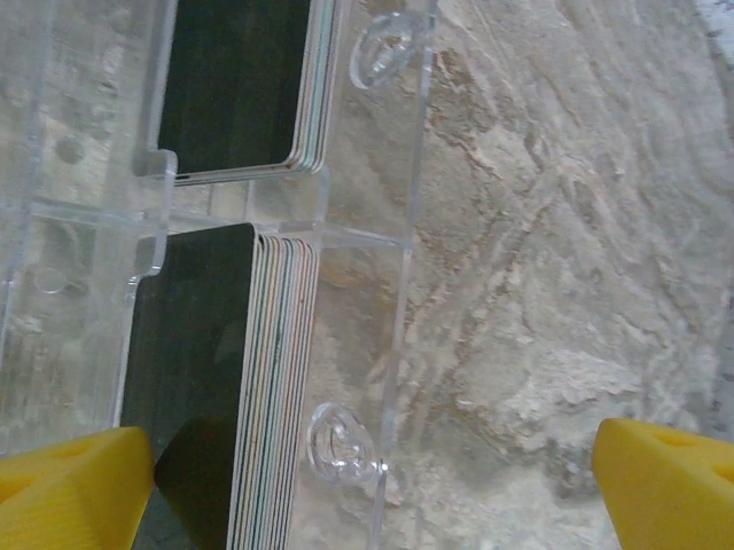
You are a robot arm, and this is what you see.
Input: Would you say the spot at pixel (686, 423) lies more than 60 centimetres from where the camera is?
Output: No
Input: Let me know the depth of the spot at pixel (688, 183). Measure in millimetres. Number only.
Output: 394
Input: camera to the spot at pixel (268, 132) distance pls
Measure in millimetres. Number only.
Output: 91
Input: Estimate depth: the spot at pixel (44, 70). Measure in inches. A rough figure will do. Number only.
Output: 6
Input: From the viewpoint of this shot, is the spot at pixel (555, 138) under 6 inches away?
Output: No
